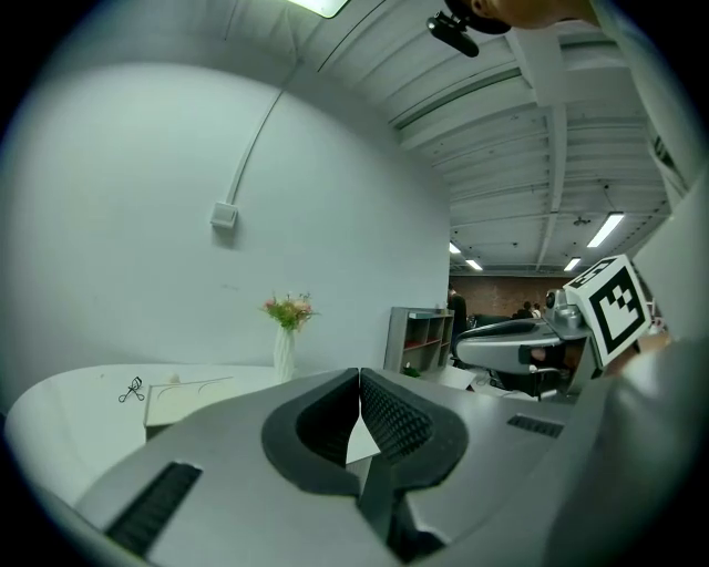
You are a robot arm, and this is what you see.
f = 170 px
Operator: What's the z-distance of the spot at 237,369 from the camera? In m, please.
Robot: ~0.526 metres
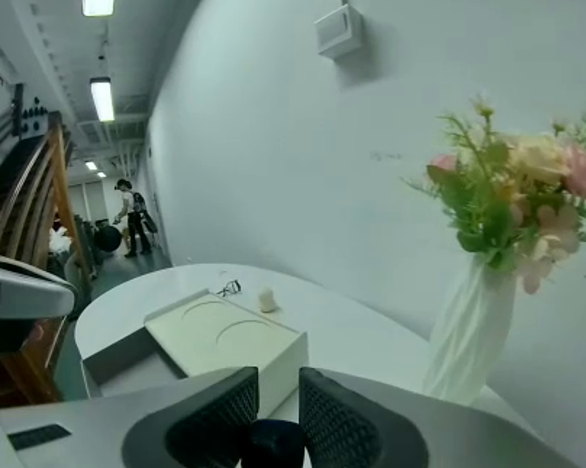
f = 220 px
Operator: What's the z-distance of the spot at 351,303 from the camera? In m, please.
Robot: ~0.475 metres
